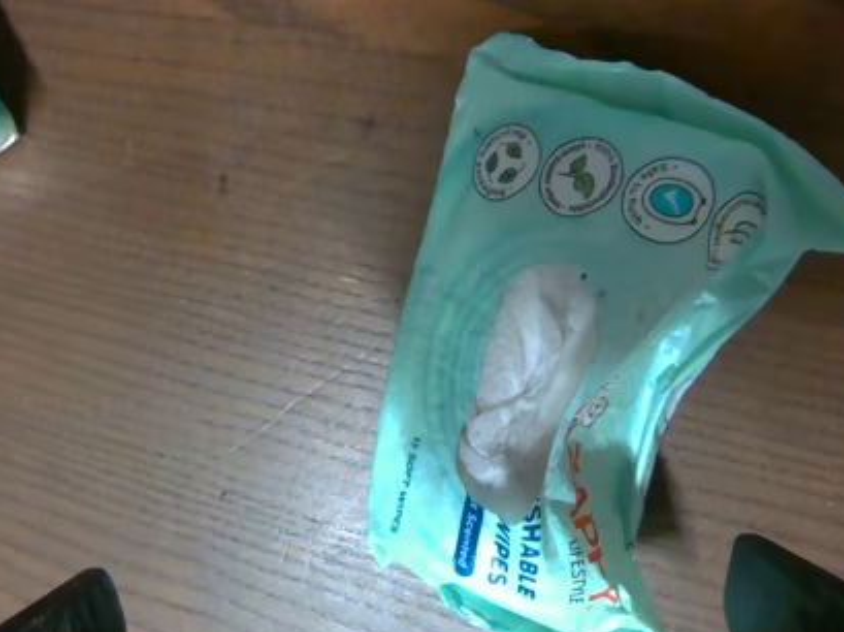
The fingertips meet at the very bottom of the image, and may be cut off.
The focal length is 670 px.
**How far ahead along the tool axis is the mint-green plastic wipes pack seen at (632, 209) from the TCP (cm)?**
3.8 cm

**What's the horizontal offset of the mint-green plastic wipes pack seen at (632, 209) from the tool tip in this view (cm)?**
right by 3.7 cm

